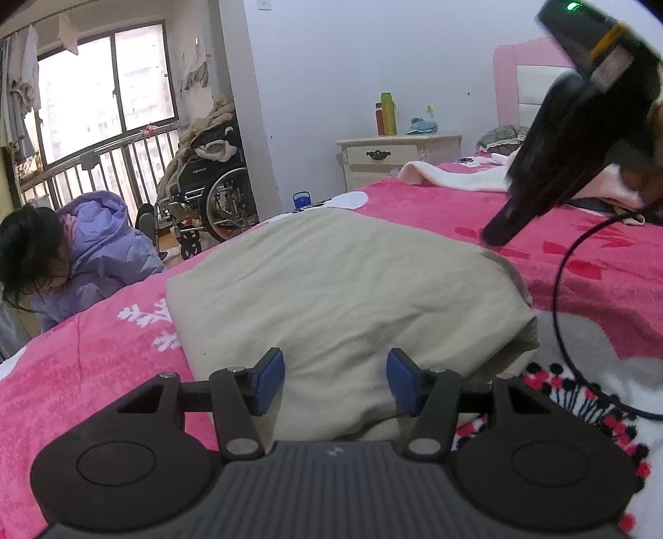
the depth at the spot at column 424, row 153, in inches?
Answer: The camera is 53.0 inches from the spot at column 424, row 153.
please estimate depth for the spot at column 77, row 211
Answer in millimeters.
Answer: Somewhere near 586 millimeters.
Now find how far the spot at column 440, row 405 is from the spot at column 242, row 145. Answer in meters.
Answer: Best guess: 1.852 meters.
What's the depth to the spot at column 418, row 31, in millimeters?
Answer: About 1285 millimeters from the camera.
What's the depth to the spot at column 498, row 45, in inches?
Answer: Around 41.8 inches.
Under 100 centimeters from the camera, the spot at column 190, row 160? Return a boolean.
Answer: false
